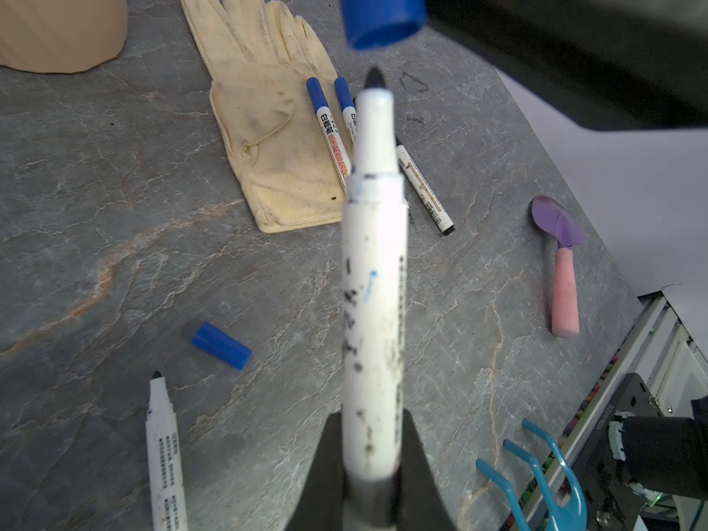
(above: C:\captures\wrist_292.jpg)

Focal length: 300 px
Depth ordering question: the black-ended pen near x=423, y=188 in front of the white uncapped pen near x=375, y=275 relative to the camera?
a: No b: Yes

a: No

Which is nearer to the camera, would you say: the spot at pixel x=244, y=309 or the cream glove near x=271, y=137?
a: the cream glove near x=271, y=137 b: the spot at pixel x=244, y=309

b: the spot at pixel x=244, y=309

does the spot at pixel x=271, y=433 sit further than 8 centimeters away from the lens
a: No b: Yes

b: Yes

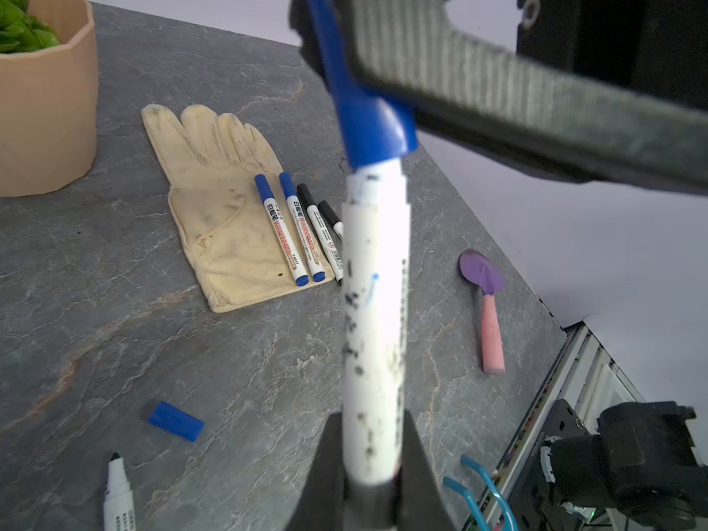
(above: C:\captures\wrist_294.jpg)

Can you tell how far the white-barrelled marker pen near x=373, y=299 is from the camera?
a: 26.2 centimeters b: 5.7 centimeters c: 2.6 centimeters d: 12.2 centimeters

b: 5.7 centimeters

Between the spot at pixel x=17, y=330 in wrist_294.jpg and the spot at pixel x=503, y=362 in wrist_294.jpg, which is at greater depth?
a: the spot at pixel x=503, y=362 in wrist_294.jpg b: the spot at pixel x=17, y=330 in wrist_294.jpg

a: the spot at pixel x=503, y=362 in wrist_294.jpg

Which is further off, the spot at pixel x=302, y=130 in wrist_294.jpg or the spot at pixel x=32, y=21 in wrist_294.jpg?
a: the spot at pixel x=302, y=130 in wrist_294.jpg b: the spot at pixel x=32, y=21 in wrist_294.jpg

a: the spot at pixel x=302, y=130 in wrist_294.jpg

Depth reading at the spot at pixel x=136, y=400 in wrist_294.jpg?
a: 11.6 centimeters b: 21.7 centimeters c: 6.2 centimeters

b: 21.7 centimeters

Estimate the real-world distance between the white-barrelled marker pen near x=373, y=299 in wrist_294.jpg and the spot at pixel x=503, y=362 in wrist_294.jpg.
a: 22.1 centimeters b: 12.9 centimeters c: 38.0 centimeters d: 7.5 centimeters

c: 38.0 centimeters

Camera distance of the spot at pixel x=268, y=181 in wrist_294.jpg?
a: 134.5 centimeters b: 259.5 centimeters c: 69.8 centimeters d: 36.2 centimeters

d: 36.2 centimeters

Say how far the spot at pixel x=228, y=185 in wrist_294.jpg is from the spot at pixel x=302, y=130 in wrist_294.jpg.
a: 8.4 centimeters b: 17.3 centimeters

b: 17.3 centimeters

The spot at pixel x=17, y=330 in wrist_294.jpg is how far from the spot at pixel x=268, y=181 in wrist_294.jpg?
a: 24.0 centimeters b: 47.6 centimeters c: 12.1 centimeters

a: 24.0 centimeters

